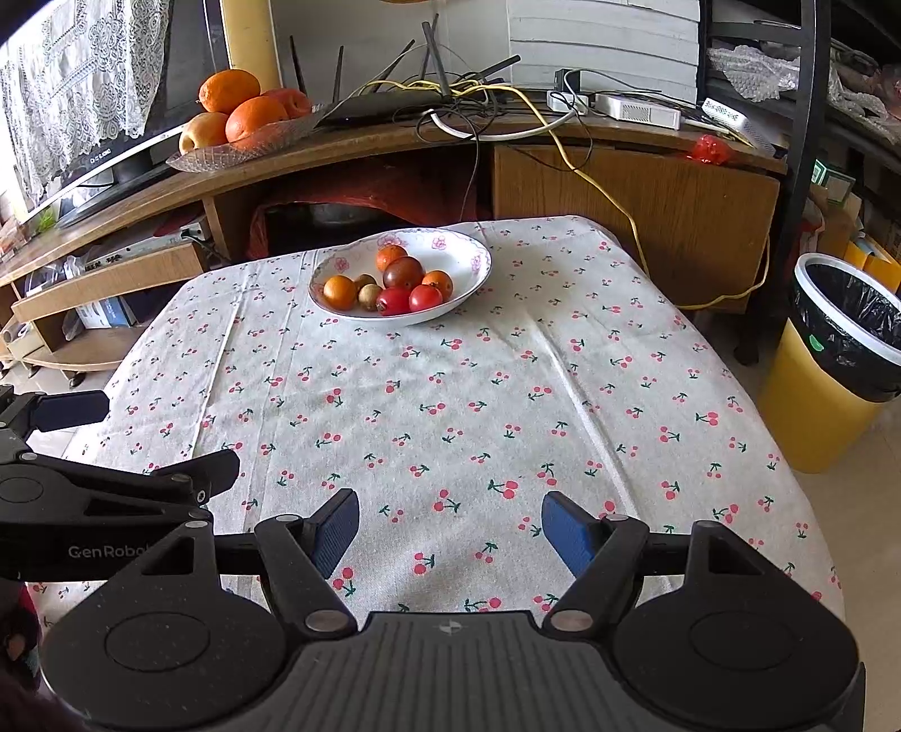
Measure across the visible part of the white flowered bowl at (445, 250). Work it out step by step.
Real size ≈ 17.8 cm
Opposite edges: (310, 291), (490, 264)
Apparent size = √((490 − 310)² + (291 − 264)²) = 182 px
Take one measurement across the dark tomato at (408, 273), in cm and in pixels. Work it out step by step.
Real size ≈ 3.8 cm
Opposite edges: (384, 269), (423, 276)
Apparent size = √((423 − 384)² + (276 − 269)²) = 40 px
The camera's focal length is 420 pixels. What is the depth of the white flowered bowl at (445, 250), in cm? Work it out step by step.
Depth = focal length × real size ÷ apparent size = 420 × 17.8 ÷ 182 = 41.1 cm
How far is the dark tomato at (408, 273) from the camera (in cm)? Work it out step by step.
Depth = focal length × real size ÷ apparent size = 420 × 3.8 ÷ 40 = 39.9 cm
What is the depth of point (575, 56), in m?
0.567
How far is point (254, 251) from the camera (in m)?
0.549
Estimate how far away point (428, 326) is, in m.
0.375
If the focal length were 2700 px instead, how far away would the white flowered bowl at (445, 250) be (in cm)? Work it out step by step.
Depth = focal length × real size ÷ apparent size = 2700 × 17.8 ÷ 182 = 264.1 cm
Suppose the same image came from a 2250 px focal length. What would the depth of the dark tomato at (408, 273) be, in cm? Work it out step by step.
Depth = focal length × real size ÷ apparent size = 2250 × 3.8 ÷ 40 = 213.8 cm
